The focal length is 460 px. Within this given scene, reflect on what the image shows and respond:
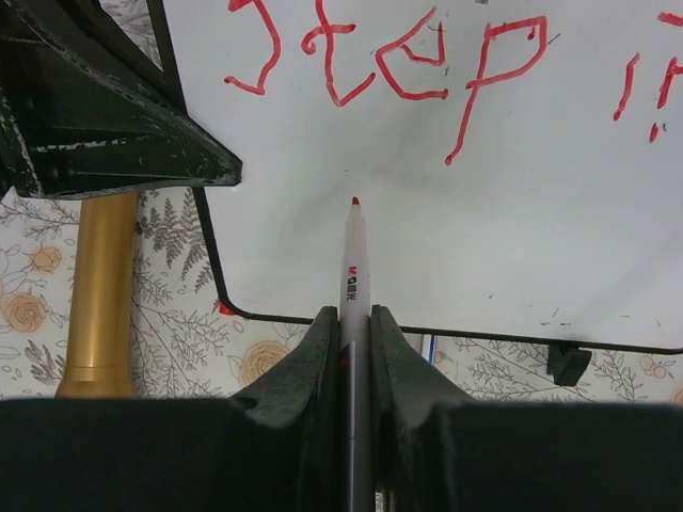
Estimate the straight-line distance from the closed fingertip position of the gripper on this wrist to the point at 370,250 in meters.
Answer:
0.097

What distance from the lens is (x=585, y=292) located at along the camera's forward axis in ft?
0.804

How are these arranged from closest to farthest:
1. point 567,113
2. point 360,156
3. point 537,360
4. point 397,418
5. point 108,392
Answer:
point 397,418 → point 567,113 → point 360,156 → point 108,392 → point 537,360

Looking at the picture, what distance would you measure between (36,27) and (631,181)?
0.230 meters

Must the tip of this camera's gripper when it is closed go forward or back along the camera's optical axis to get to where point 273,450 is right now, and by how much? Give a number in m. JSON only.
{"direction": "back", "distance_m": 0.103}

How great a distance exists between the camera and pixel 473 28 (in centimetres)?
15.9

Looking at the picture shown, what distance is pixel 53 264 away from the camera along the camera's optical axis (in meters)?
0.325

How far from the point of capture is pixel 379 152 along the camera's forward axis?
0.655 ft

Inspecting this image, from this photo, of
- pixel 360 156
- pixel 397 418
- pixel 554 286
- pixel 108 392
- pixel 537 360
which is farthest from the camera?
pixel 537 360

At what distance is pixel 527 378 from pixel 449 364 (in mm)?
53

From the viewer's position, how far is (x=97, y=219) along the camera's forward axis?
0.295m

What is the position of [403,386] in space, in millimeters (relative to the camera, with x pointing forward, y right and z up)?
(83, 11, -24)

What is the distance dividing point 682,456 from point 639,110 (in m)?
0.181

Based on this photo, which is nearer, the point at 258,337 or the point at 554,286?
the point at 554,286

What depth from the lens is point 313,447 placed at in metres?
0.067

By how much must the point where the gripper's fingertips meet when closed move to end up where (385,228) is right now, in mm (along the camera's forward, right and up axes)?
(82, 18, 34)

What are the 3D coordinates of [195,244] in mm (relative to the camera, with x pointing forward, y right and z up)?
(320, -100, 8)

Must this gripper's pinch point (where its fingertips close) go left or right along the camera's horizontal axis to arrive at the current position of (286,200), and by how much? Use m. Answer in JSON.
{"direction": "left", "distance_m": 0.031}

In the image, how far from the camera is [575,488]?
2.9 cm

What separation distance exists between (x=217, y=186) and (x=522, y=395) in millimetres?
234

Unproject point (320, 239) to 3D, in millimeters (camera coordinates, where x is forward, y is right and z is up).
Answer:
(241, -11, 9)

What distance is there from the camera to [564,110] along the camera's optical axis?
175 millimetres

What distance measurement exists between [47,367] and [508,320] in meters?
0.308

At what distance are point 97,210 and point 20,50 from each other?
0.148 m

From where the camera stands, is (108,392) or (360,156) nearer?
(360,156)

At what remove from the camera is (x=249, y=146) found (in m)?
0.207

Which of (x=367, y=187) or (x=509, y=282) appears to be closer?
(x=367, y=187)
